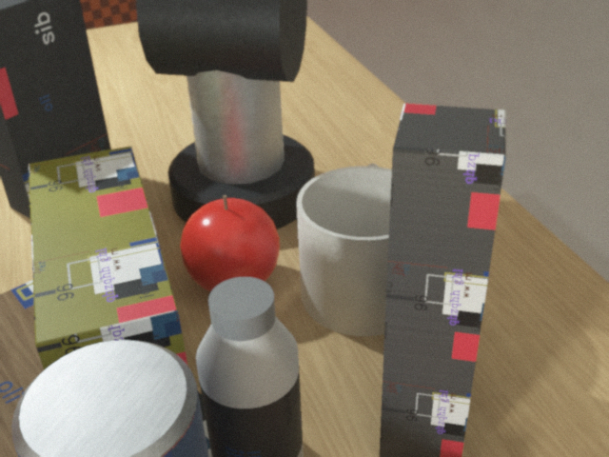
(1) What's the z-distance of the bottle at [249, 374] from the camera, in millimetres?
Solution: 334 millimetres
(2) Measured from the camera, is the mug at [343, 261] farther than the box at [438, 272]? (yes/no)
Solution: Yes
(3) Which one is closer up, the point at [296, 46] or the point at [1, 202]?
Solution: The point at [296, 46]
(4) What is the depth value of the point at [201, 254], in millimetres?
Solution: 479 millimetres
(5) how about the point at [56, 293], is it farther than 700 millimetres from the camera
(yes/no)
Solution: No
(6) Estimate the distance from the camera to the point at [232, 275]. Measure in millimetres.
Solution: 480 millimetres
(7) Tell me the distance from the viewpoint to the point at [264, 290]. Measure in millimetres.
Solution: 338 millimetres
